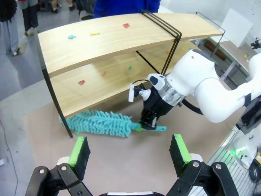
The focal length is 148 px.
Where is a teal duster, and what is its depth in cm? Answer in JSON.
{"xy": [102, 123], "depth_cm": 53.5}
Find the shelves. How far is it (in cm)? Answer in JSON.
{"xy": [134, 40], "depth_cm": 38.8}
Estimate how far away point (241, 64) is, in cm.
136.3
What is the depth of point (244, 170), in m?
0.688
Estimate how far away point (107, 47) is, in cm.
35.2
